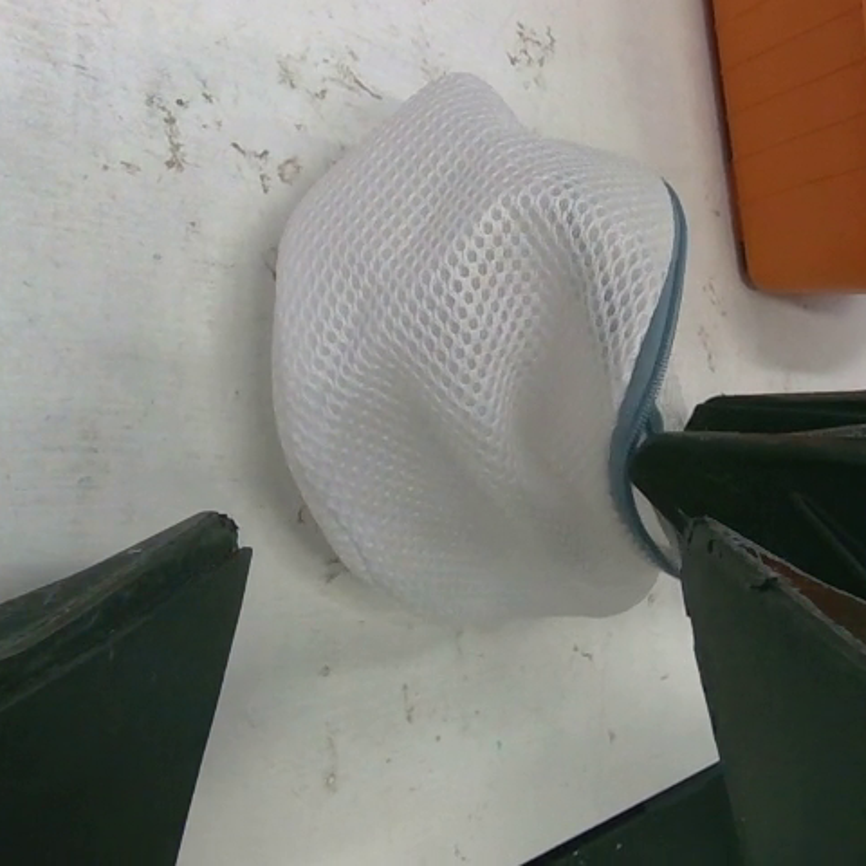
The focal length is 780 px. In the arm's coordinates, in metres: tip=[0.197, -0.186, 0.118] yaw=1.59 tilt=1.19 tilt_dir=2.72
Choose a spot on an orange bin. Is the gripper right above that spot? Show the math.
Orange bin: pixel (825, 217)
Going straight down, the gripper lands at: (189, 528)
Error right in the image ≈ 0.313 m
Error up in the image ≈ 0.171 m
Image right, in the arm's axes = (cos(yaw), sin(yaw)) = (cos(1.59), sin(1.59)) = (-0.019, 1.000)
Image up, in the arm's axes = (-sin(yaw), cos(yaw)) = (-1.000, -0.019)
Move = error right * image right + error up * image up = 0.313 * (-0.019, 1.000) + 0.171 * (-1.000, -0.019) = (-0.177, 0.310) m
New position = tip + move = (0.197, -0.186) + (-0.177, 0.310) = (0.020, 0.124) m
Length of the move = sqrt((-0.177)^2 + 0.310^2) = 0.357 m
Lined up (within 0.02 m)? 0.357 >= 0.02, so no
